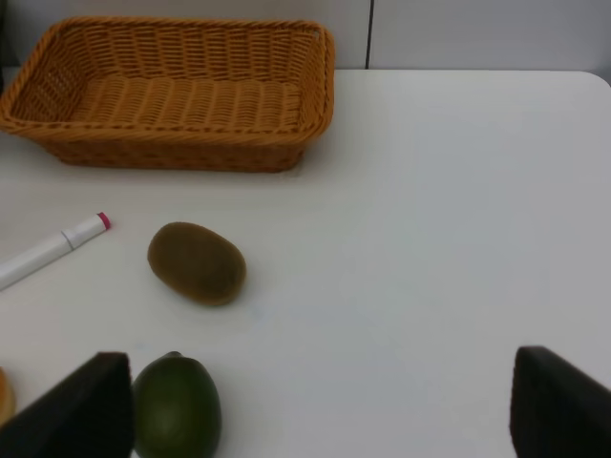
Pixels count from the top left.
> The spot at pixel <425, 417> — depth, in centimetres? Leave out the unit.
39.3
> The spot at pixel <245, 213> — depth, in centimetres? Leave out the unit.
51.5
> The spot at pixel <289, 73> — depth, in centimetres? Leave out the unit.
64.2
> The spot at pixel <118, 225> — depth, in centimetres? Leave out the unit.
50.2
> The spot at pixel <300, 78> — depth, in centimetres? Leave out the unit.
63.6
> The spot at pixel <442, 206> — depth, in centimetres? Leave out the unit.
52.6
